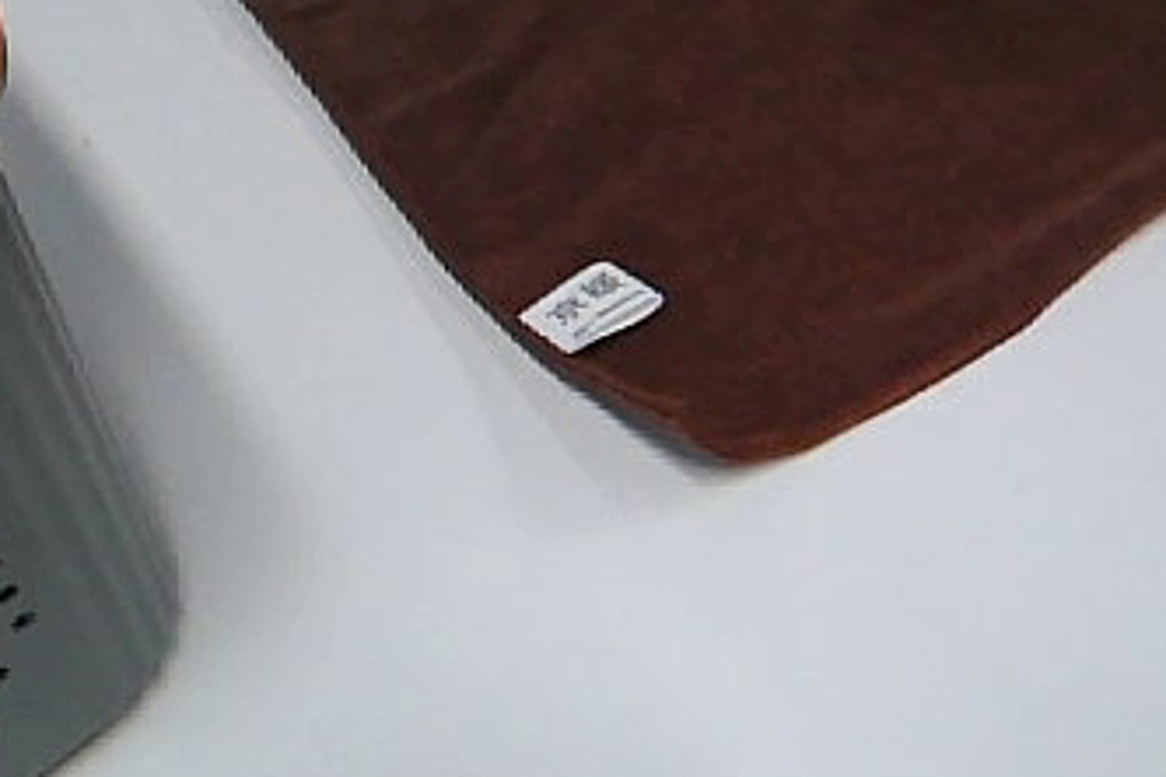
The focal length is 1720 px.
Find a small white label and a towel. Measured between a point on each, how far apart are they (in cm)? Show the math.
Small white label: at (600, 299), depth ≈ 47.4 cm
Towel: at (835, 36), depth ≈ 54.1 cm
Difference in the image plane ≈ 11.4 cm
Depth difference = 54.1 − 47.4 = 6.7 cm
Straight-line distance = √(difference in the image plane² + depth difference²) = √(11.4² + 6.7²) = 13.2 cm
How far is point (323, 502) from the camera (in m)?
0.444
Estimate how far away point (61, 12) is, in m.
0.566
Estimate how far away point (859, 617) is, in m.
0.417
